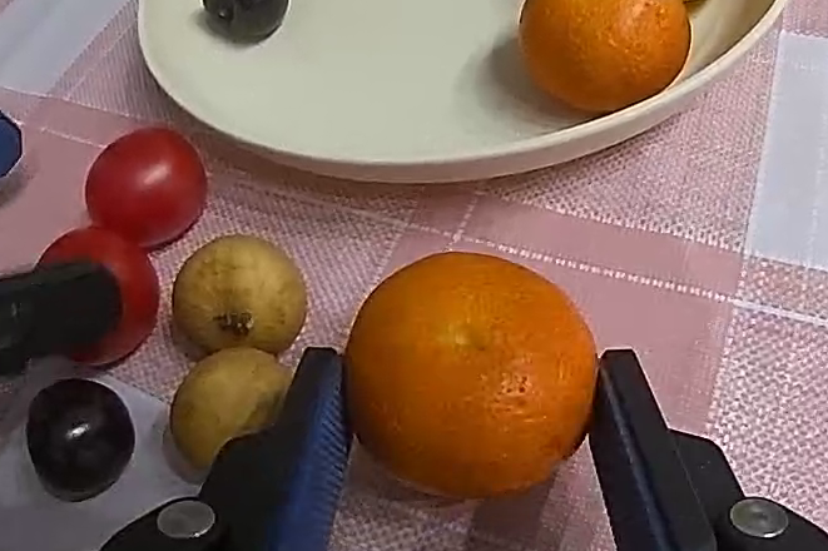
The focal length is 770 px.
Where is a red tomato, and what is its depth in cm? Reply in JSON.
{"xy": [150, 183], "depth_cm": 17.1}
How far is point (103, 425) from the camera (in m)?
0.141
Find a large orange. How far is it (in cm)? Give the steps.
Position in the image: (470, 358)
Edges: (347, 375), (595, 375)
Apparent size = 595 − 347 = 248 px
Actual size ≈ 3.8 cm
Distance = focal length × actual size / apparent size = 770 × 3.8 / 248 = 11.8 cm
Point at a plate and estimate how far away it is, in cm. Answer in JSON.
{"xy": [393, 70], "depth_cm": 21.1}
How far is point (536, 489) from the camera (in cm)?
13.8
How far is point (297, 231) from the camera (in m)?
0.186
